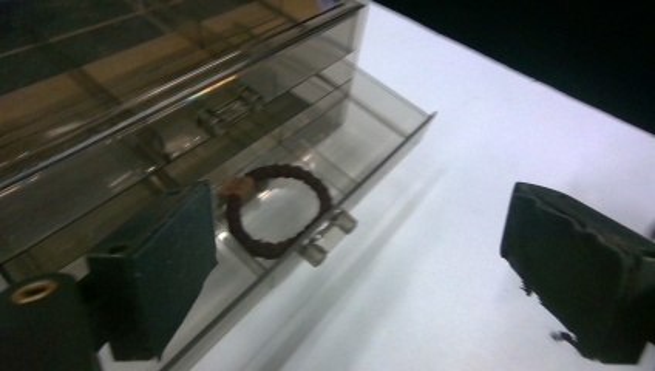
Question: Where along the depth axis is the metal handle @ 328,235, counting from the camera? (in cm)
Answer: It's 17.2 cm away.

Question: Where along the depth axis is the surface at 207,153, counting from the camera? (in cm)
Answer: It's 17.5 cm away.

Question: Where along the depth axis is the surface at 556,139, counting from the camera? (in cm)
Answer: It's 32.0 cm away.

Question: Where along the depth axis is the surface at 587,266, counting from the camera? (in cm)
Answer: It's 6.6 cm away.

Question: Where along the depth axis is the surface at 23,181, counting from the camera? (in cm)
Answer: It's 11.1 cm away.

